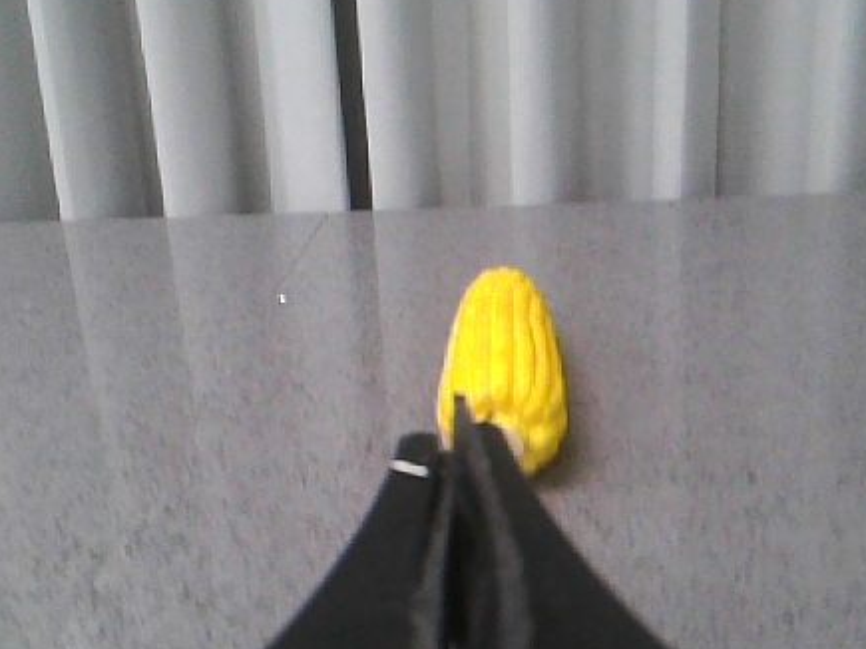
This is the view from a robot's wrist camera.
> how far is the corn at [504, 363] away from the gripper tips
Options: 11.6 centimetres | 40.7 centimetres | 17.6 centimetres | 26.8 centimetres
26.8 centimetres
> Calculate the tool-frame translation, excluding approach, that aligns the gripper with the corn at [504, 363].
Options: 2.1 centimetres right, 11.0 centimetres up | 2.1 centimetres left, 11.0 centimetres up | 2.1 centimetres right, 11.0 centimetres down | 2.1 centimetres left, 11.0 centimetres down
2.1 centimetres right, 11.0 centimetres down
